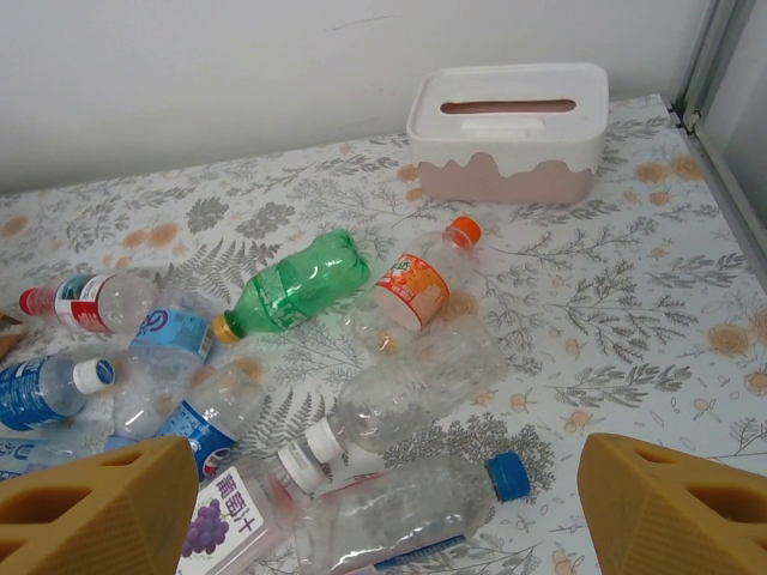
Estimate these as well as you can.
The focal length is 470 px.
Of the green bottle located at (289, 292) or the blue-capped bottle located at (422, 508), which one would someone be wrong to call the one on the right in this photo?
The green bottle.

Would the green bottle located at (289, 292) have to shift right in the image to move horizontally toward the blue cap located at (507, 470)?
Yes.

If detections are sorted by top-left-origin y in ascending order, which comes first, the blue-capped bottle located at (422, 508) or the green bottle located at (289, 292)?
The green bottle.

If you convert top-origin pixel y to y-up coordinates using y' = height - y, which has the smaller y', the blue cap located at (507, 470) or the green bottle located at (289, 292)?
The blue cap.

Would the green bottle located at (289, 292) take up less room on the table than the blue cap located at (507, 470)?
No.

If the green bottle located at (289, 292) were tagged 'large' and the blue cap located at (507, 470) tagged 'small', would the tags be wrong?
No.

